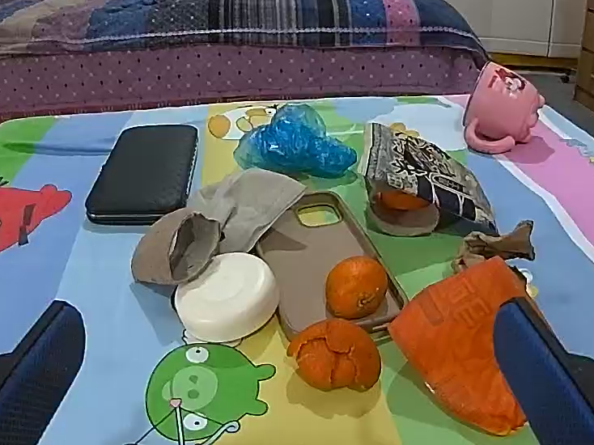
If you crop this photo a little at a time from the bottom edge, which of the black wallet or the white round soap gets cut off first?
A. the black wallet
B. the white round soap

B

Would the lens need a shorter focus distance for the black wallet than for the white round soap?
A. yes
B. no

B

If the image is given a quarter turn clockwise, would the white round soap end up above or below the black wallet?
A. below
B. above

A

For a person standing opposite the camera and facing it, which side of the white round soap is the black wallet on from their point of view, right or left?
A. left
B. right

B

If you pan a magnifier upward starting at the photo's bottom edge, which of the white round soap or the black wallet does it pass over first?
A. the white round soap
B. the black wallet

A

